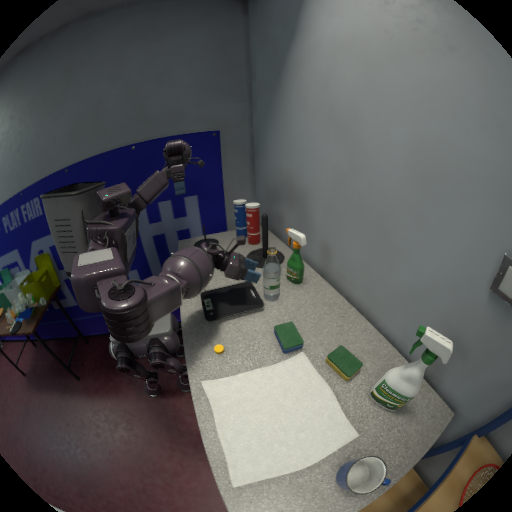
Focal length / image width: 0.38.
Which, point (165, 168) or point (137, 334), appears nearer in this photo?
point (137, 334)

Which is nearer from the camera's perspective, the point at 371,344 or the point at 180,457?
the point at 371,344

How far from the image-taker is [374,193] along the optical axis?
1.614 ft

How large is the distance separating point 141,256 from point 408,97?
1722 millimetres

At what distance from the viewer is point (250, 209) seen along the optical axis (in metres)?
1.042

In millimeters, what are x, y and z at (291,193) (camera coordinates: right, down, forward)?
(184, -324, 966)

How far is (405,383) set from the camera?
26.6cm

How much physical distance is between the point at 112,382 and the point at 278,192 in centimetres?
197.3

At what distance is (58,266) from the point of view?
3.467ft

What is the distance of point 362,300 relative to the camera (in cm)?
62.9

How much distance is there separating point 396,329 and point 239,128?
1.456 m

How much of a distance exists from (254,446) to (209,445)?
4.05 inches

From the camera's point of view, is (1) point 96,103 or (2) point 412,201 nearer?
(2) point 412,201

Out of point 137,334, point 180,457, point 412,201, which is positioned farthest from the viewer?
point 180,457

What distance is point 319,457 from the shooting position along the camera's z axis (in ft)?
0.801

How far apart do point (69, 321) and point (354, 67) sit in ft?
8.487

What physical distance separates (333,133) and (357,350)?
0.739 metres

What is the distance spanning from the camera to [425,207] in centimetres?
34.1

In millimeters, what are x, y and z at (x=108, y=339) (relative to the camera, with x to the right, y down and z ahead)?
(-1517, 859, 1474)

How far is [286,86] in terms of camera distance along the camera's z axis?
27.78 inches

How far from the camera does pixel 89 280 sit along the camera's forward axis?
0.315 meters

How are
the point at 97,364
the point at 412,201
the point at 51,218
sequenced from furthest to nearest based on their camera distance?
the point at 97,364, the point at 51,218, the point at 412,201

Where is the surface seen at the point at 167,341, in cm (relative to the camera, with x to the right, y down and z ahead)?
(-50.4, 48.7, 95.9)
